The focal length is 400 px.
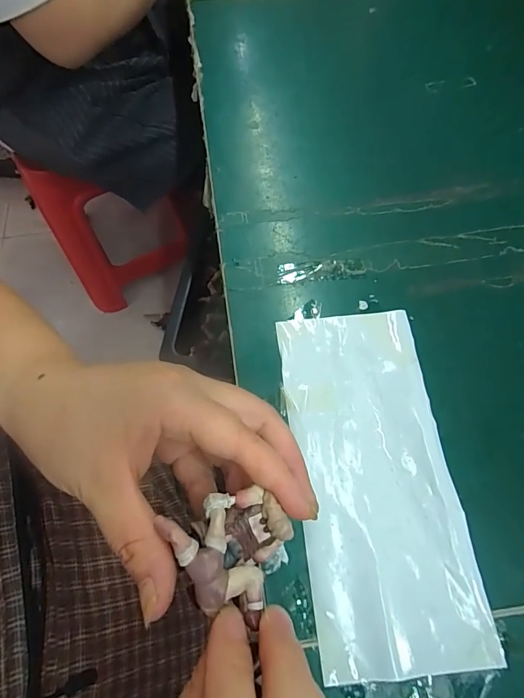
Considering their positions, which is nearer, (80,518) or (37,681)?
(37,681)

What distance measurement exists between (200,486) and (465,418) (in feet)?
0.624

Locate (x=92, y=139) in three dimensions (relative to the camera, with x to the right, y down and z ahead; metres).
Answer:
(-0.260, -0.323, 0.581)

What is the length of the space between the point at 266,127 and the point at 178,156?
0.319m

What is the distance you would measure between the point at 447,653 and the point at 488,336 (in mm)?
199

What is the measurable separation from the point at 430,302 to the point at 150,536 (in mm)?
256

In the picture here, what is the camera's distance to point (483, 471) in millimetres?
281

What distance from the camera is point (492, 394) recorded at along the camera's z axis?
294mm

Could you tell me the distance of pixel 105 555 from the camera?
0.990 feet

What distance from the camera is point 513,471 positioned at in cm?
28.0

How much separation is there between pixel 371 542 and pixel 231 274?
210mm

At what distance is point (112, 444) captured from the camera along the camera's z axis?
173 millimetres

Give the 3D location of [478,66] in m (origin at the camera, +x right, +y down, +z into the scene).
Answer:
(0.225, -0.299, 0.412)

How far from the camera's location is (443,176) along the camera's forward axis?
1.185 feet

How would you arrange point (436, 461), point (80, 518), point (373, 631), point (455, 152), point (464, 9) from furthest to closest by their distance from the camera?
1. point (464, 9)
2. point (455, 152)
3. point (80, 518)
4. point (436, 461)
5. point (373, 631)

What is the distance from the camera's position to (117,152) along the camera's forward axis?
610 millimetres

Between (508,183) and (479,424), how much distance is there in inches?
8.81

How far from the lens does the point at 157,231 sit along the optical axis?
123.2cm

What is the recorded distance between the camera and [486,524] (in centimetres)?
27.0

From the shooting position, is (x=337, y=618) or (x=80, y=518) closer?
(x=337, y=618)

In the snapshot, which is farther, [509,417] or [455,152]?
[455,152]

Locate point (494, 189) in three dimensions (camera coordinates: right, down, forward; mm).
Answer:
(204, -144, 358)

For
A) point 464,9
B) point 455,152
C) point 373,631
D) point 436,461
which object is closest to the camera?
point 373,631
